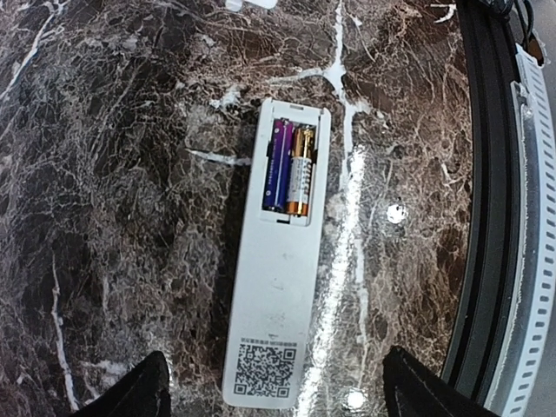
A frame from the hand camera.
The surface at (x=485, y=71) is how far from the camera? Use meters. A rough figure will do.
0.19 m, roughly.
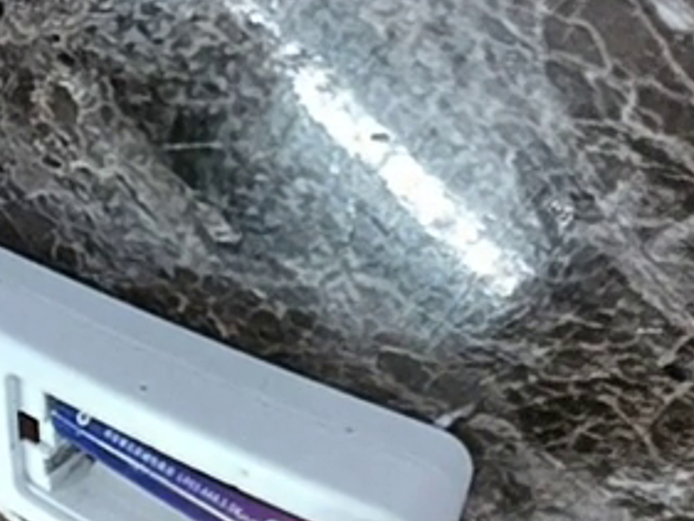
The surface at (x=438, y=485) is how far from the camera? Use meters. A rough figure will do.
0.10 m, roughly.
